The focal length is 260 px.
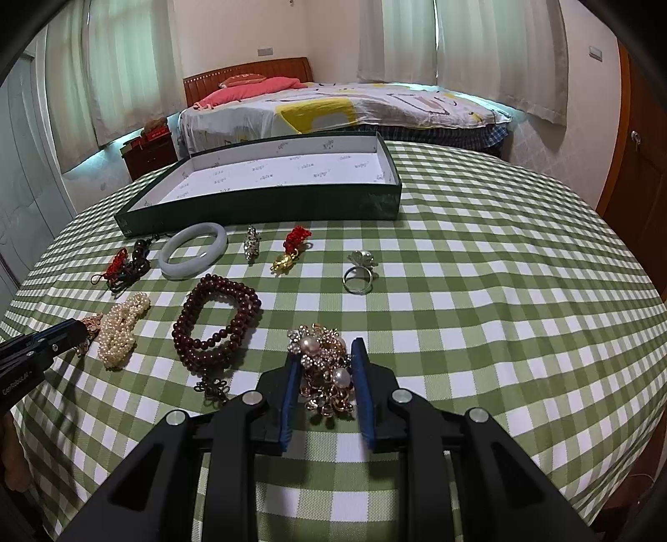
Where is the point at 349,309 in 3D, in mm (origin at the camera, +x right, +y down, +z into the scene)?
(15, 14, 152)

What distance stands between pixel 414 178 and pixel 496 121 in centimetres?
129.5

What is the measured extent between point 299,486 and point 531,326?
0.542 ft

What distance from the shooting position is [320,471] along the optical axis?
0.089 metres

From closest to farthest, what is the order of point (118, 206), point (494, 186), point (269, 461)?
1. point (269, 461)
2. point (494, 186)
3. point (118, 206)

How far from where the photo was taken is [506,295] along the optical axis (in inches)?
5.74

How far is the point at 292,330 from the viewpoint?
144mm

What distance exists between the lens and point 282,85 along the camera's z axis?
165.1 centimetres

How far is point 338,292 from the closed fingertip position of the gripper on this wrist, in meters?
0.047

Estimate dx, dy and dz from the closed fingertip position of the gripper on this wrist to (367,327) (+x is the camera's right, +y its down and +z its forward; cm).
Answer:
(2.3, -1.3, 1.3)

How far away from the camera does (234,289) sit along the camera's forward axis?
6.27 inches

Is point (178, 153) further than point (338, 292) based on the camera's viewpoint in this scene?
Yes

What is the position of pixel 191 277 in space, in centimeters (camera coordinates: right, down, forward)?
(-10.6, -0.8, 18.5)

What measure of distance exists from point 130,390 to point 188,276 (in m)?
0.102

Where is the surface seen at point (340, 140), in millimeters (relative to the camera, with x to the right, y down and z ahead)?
(25, -222, 344)

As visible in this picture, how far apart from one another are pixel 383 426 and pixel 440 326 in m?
0.088

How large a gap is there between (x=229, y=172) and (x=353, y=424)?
1.232 ft

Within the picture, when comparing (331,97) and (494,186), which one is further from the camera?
(331,97)

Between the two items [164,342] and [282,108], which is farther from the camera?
[282,108]

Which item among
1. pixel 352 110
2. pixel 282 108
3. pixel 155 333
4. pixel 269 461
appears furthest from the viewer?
pixel 352 110

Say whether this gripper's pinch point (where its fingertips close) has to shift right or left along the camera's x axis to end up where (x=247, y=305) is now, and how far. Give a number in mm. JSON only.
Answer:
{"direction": "left", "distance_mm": 47}

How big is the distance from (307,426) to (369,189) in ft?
0.568

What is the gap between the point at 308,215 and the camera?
0.219 metres

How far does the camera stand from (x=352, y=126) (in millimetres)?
578

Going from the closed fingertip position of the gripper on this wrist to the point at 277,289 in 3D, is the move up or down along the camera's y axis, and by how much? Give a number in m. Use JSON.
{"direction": "up", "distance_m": 0.035}

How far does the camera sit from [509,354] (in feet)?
0.382

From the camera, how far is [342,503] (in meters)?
0.077
